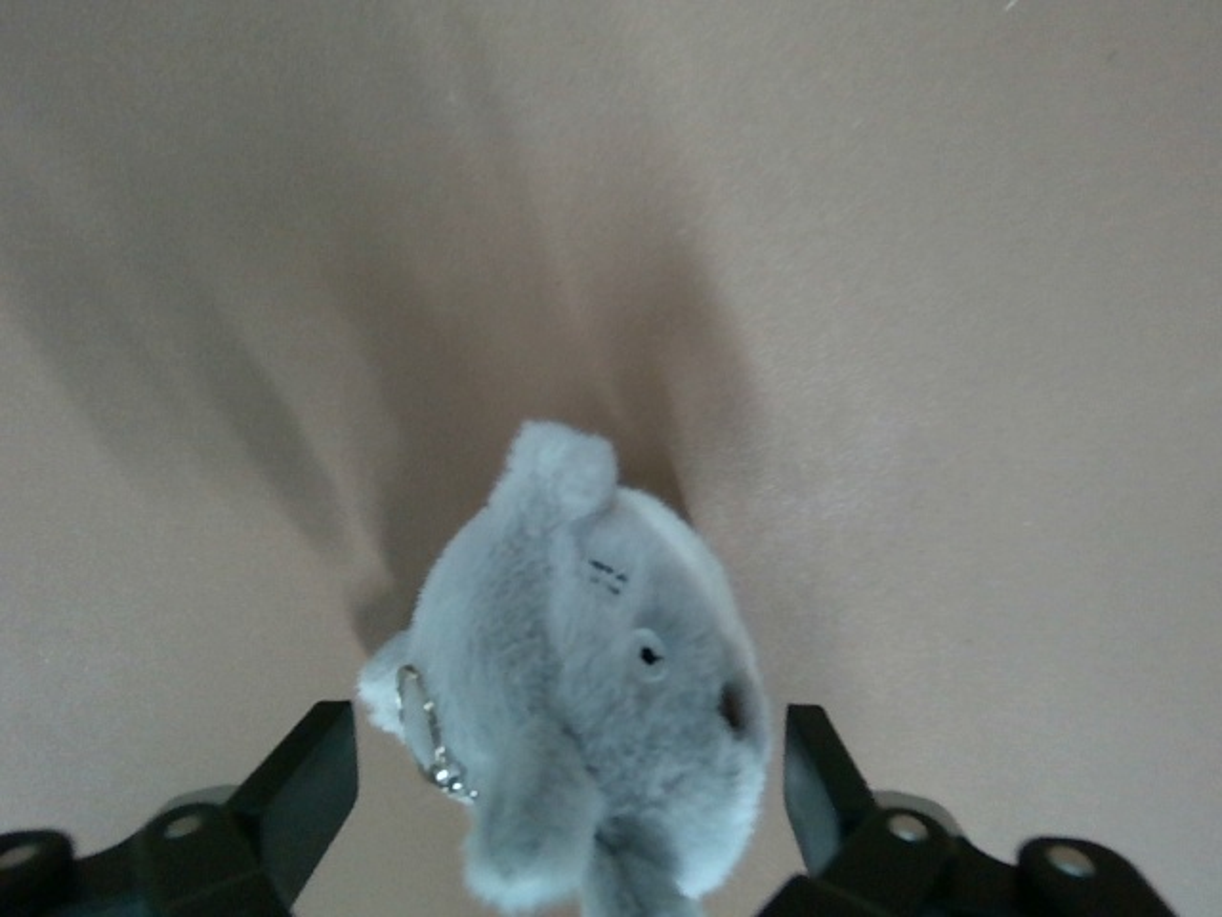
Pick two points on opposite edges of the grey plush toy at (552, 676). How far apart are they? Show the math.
Real size ≈ 7.7 cm
Edges: (421, 590), (757, 811)
Apparent size = √((757 − 421)² + (811 − 590)²) = 402 px
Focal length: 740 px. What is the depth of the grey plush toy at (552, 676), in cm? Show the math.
Depth = focal length × real size / apparent size = 740 × 7.7 / 402 = 14.2 cm
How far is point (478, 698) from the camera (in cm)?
13.1
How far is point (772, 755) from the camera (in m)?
0.219
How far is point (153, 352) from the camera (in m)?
0.170
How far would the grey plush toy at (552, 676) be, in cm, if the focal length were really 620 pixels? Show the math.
Depth = focal length × real size / apparent size = 620 × 7.7 / 402 = 11.9 cm
